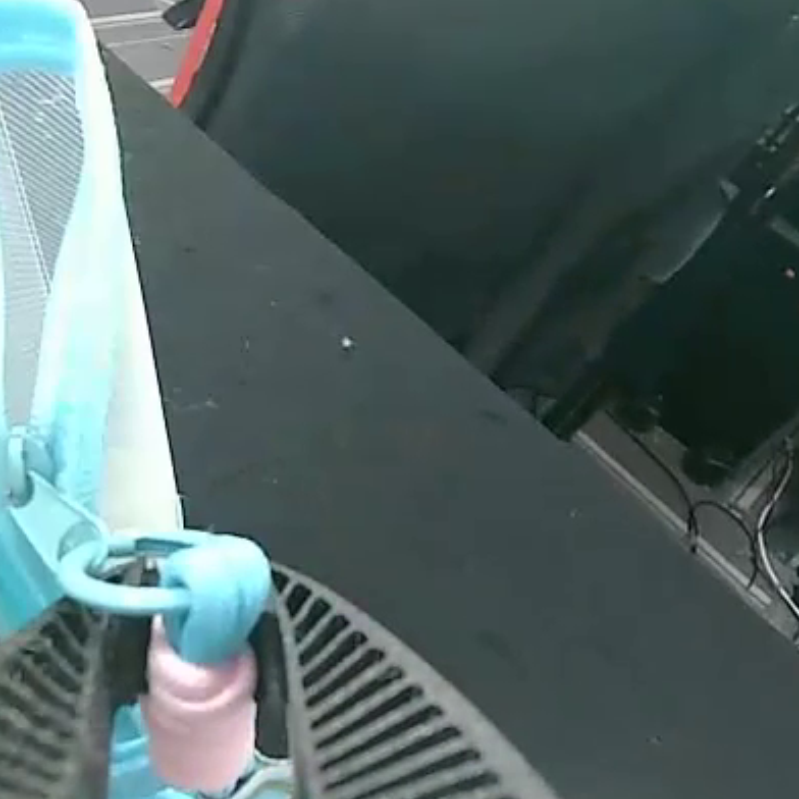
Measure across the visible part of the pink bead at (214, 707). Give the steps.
Actual span ≈ 1.6 cm
Endpoints: (141, 703), (255, 710)
Span in the image = √((255 - 141)² + (710 - 703)²) = 114 px
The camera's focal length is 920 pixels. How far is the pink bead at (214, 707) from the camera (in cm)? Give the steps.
Depth = focal length · actual span / span in the image = 920 · 1.6 / 114 = 12.9 cm
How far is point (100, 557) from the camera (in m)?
0.13
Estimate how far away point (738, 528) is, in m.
1.58
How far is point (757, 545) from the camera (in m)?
1.55
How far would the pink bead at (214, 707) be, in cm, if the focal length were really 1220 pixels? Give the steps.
Depth = focal length · actual span / span in the image = 1220 · 1.6 / 114 = 17.1 cm
